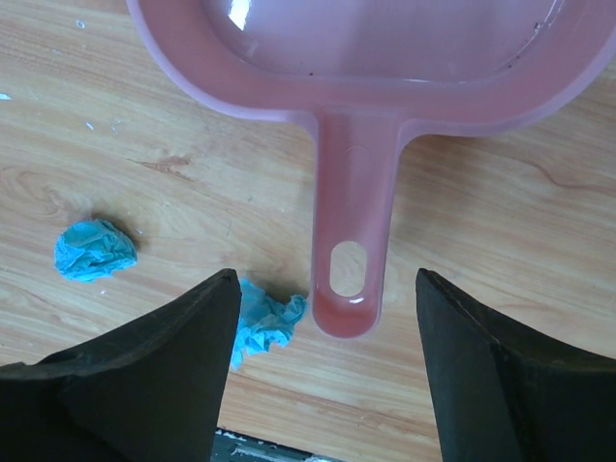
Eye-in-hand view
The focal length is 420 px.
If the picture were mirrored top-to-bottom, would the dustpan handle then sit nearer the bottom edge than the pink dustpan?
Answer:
no
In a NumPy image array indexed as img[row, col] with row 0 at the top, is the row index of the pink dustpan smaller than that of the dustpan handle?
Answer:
yes
